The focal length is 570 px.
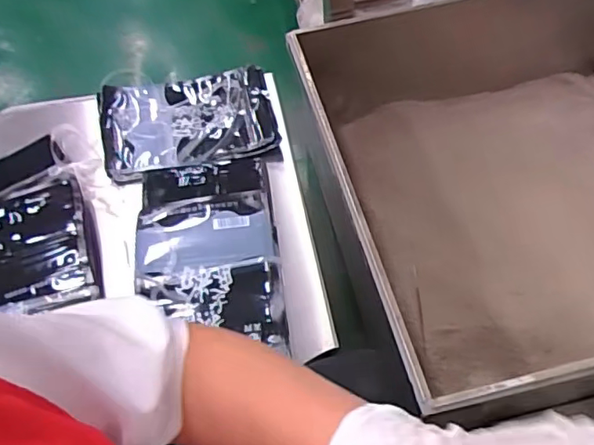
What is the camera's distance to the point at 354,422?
28.0 centimetres

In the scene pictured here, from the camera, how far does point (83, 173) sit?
87.4cm

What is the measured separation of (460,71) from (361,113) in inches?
9.31

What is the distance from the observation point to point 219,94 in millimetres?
948

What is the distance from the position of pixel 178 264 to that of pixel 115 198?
17.1cm

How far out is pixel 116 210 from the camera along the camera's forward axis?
2.705 feet

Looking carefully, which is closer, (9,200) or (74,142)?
(9,200)

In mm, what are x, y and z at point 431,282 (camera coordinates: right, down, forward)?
(257, 115, 1088)

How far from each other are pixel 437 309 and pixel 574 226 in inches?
13.57

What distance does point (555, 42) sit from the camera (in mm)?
1250

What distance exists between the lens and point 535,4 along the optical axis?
1.16 metres

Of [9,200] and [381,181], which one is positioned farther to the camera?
[381,181]

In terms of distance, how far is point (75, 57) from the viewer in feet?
5.73

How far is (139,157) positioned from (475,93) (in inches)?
31.84

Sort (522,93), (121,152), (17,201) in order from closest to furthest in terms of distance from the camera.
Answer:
(17,201) → (121,152) → (522,93)

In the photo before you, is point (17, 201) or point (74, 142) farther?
point (74, 142)

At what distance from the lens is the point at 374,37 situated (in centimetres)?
115.2

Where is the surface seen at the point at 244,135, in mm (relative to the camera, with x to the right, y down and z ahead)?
(-80, -133, 874)

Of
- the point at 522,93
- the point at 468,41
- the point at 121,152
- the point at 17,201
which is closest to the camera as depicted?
the point at 17,201

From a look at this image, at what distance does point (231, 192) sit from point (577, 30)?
897 mm

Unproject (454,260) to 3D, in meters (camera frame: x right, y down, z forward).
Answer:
(0.305, 0.074, 1.104)

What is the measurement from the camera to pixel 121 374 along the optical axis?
33.0 cm

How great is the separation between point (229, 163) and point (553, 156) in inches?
30.75
